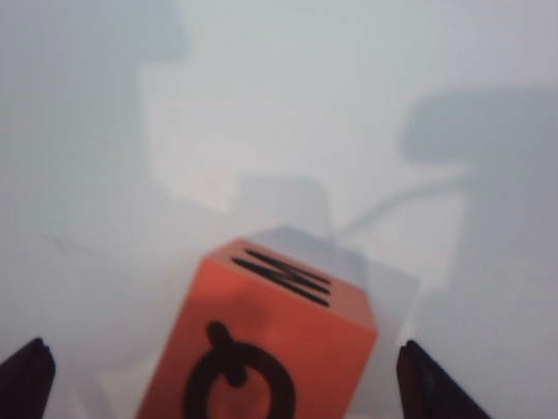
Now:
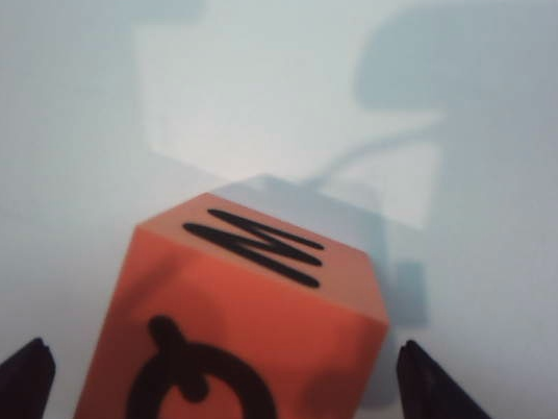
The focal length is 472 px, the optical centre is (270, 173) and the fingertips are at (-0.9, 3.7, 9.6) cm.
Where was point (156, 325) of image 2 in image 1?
[211, 328]
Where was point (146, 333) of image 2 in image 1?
[204, 334]
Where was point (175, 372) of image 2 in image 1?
[223, 364]
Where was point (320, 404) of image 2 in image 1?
[327, 391]
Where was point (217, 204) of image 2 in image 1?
[250, 247]
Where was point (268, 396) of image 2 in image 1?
[290, 383]
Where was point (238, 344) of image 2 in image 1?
[270, 344]
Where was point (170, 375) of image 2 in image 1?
[219, 366]
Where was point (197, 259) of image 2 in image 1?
[245, 281]
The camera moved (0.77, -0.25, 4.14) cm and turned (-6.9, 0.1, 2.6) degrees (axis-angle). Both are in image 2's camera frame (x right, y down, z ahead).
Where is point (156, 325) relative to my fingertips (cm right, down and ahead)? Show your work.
Match in image 1: (211, 328)
Lens distortion: small
Corrected for the turn = (211, 328) rotated by (6.9, -0.1, -2.6) degrees = (218, 270)
Disparity in x = 218 − 156 = 62 px
Pixels from centre = 218 − 270 = -52 px
Depth = (focal length × move right − pixels from centre × move ahead) / disparity = (472 × 0.77 − (-52) × 4.14) / 62 = (363.44 − (-215.28)) / 62 = 578.72 / 62 = 9.3 cm
Right of the camera = (x − centre x) × depth / focal length = (156 − 270) × 9.3 / 472 = -2.2 cm
Down from the camera = (y − centre y) × depth / focal length = (325 − 173) × 9.3 / 472 = 3.0 cm
Offset = (right, down, depth) − fingertips = (-2.2, 3.0, 9.3) − (-0.9, 3.7, 9.6) = (-1.3, -0.7, -0.3) cm
Between the fingers? yes
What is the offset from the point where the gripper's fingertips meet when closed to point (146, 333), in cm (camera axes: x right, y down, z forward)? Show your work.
Match in image 1: (204, 334)
Lens distortion: small
Corrected for the turn = (204, 334) rotated by (6.9, -0.1, -2.6) degrees = (211, 276)
Disparity in x = 211 − 146 = 65 px
Pixels from centre = 211 − 270 = -59 px
Depth = (focal length × move right − pixels from centre × move ahead) / disparity = (472 × 0.77 − (-59) × 4.14) / 65 = (363.44 − (-244.26)) / 65 = 607.7 / 65 = 9.3 cm
Right of the camera = (x − centre x) × depth / focal length = (146 − 270) × 9.3 / 472 = -2.4 cm
Down from the camera = (y − centre y) × depth / focal length = (333 − 173) × 9.3 / 472 = 3.2 cm
Offset = (right, down, depth) − fingertips = (-2.4, 3.2, 9.3) − (-0.9, 3.7, 9.6) = (-1.5, -0.5, -0.3) cm
Between the fingers? yes
